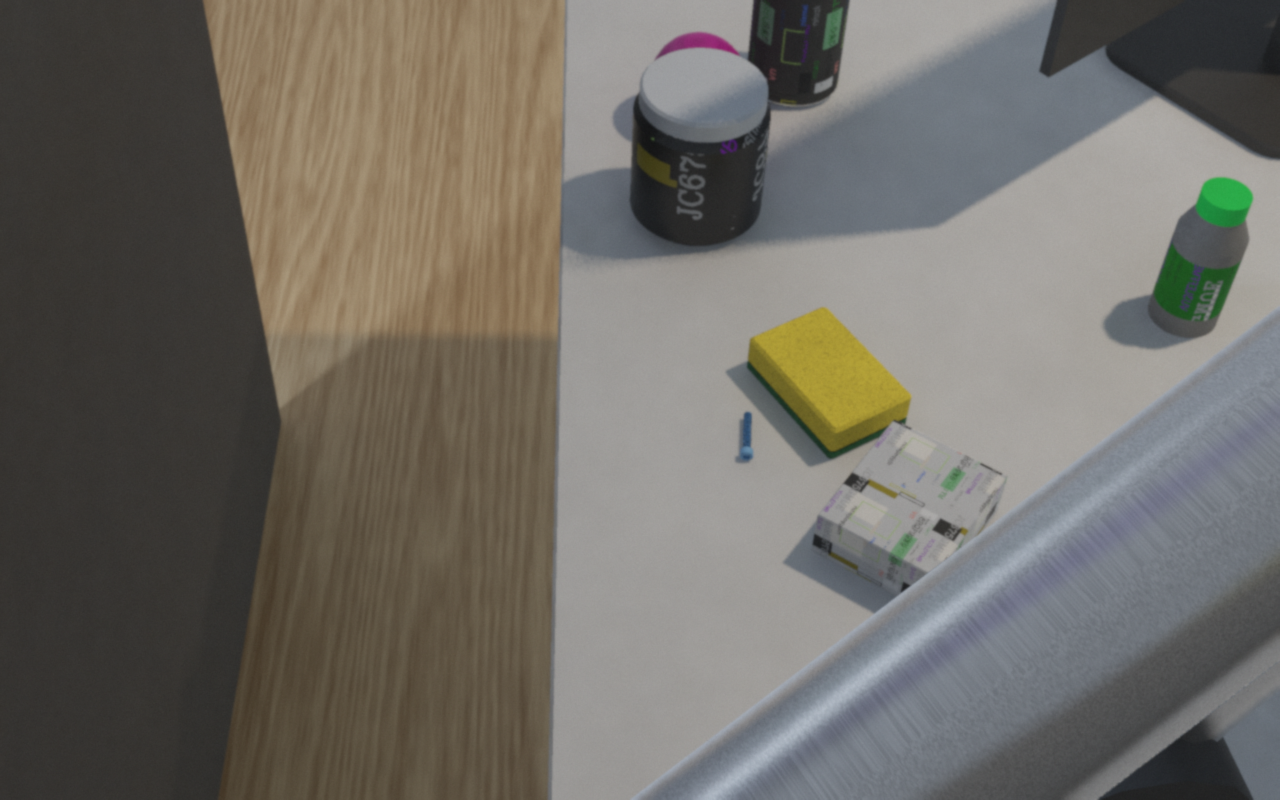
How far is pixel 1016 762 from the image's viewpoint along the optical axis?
467 millimetres

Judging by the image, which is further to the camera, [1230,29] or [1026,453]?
[1230,29]

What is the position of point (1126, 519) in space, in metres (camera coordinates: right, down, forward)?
(0.137, 0.034, 0.476)

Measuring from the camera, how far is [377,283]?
208.5cm

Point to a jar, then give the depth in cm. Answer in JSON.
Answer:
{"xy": [699, 146], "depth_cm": 103.7}

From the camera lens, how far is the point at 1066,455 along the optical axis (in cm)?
98.9

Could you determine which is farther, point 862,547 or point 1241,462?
point 862,547

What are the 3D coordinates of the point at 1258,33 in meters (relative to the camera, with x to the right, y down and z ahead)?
(0.461, -0.273, 1.264)

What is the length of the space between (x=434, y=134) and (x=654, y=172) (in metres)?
1.27

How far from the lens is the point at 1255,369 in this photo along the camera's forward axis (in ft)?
1.60

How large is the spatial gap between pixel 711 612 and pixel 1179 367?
1.144 ft

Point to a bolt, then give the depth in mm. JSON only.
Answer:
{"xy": [747, 433], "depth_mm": 984}

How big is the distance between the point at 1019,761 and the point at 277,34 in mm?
2144

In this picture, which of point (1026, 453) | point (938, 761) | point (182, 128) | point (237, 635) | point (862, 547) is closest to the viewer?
point (938, 761)

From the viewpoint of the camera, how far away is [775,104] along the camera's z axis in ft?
3.95

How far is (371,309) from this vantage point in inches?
80.86

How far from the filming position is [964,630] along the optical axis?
478 millimetres

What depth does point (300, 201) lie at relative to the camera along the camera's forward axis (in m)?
2.18

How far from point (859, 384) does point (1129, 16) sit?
0.30 meters
